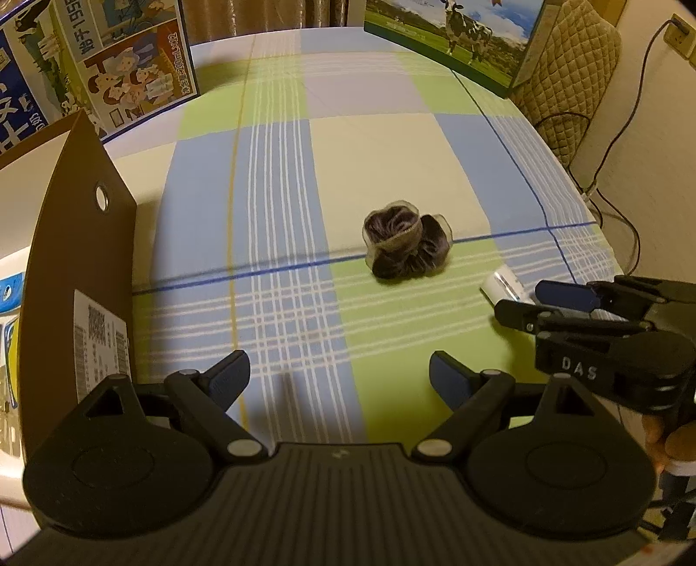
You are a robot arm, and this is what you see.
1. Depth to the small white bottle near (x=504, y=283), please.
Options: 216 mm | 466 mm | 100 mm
216 mm
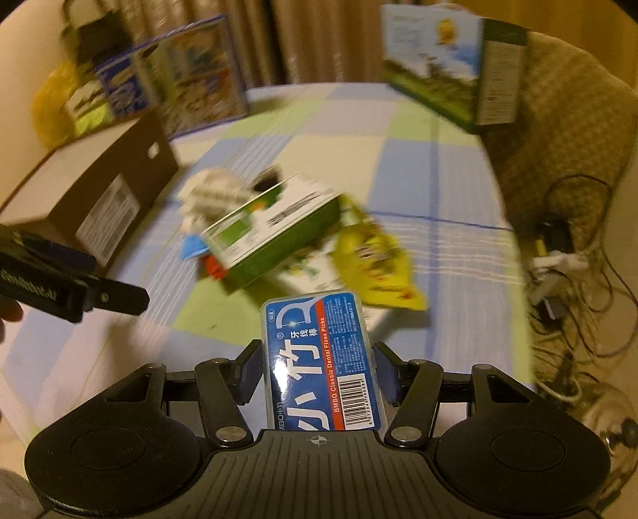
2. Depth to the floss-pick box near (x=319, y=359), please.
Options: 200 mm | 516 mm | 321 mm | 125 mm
125 mm
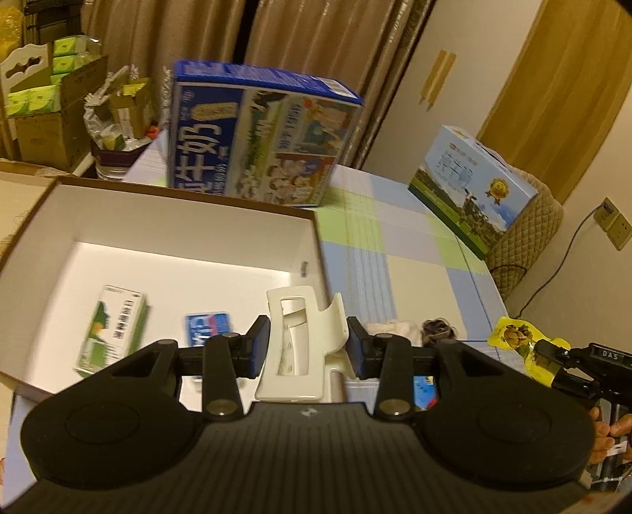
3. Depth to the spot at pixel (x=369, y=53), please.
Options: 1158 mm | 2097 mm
1158 mm
